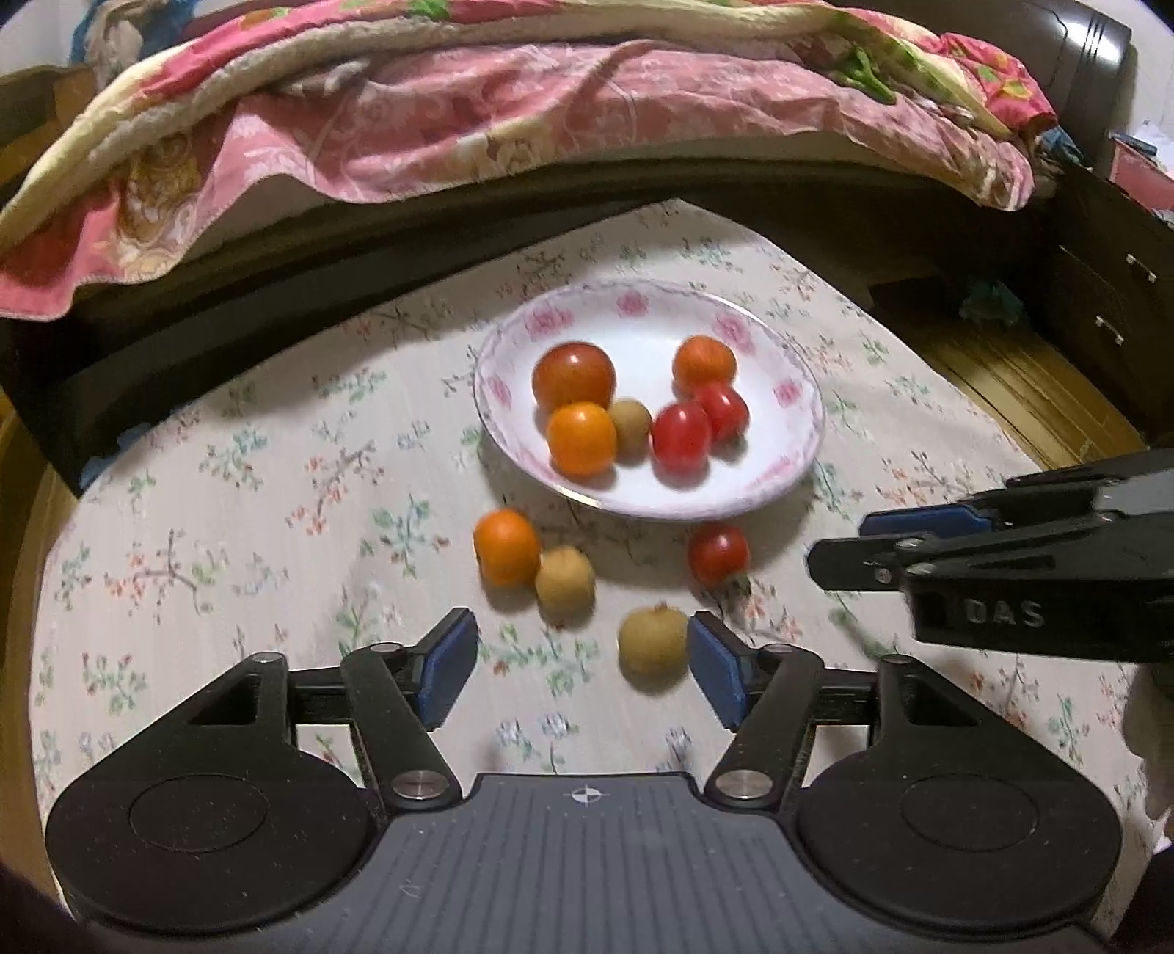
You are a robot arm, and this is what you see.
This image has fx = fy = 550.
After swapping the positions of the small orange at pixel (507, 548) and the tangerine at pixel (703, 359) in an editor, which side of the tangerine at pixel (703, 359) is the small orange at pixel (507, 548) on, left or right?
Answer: right
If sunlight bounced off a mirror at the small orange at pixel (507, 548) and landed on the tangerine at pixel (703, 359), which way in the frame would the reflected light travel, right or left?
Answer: right
